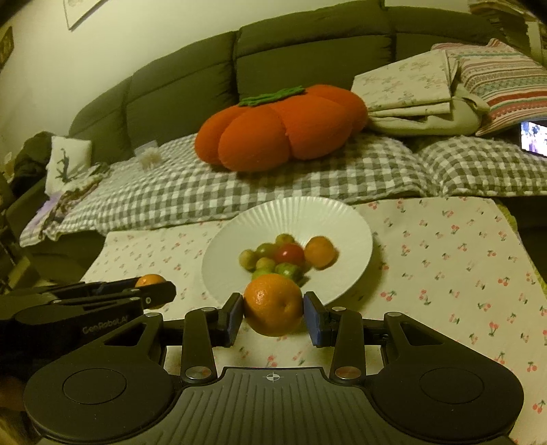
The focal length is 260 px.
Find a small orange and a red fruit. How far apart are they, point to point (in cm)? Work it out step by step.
Small orange: pixel (272, 299), depth ≈ 13.0 cm
Red fruit: pixel (291, 252), depth ≈ 30.6 cm
Difference in the image plane ≈ 2.5 cm
Depth difference = 30.6 − 13.0 = 17.6 cm
Total distance = √(difference in the image plane² + depth difference²) = √(2.5² + 17.6²) = 17.8 cm
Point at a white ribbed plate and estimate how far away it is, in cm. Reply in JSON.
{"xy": [303, 217], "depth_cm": 36.7}
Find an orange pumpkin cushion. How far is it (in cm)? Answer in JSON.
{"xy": [257, 135], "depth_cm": 39.2}
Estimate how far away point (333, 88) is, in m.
0.45
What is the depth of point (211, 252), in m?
0.34
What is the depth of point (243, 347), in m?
0.25
